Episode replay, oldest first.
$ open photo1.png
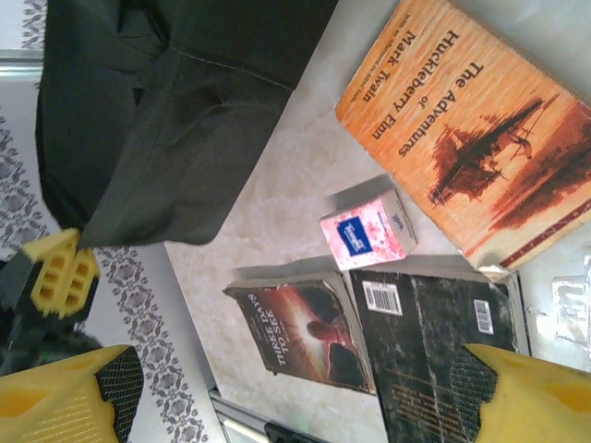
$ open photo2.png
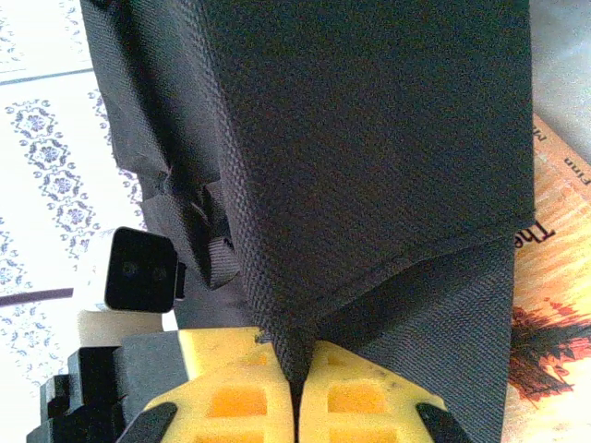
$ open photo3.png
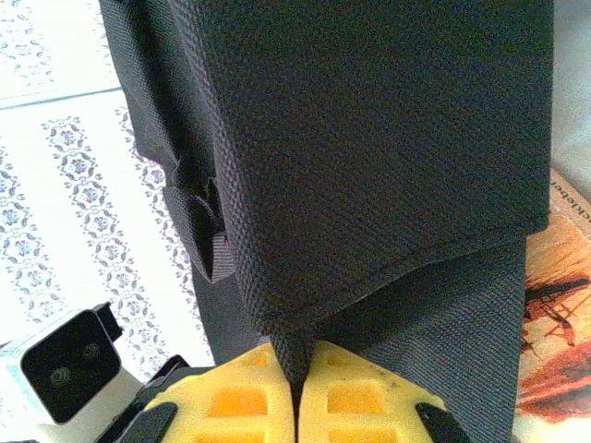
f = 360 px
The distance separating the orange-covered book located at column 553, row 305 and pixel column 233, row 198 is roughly 14.8 centimeters.
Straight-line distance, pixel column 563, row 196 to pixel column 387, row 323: 8.7 centimeters.
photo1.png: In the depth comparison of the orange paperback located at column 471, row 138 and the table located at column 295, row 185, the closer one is the orange paperback.
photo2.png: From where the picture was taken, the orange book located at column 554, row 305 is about 13.6 centimeters away.
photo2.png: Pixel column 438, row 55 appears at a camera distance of 9.0 centimeters.
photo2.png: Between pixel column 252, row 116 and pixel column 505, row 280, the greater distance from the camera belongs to pixel column 505, row 280.
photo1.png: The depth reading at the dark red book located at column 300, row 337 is 44.7 centimeters.
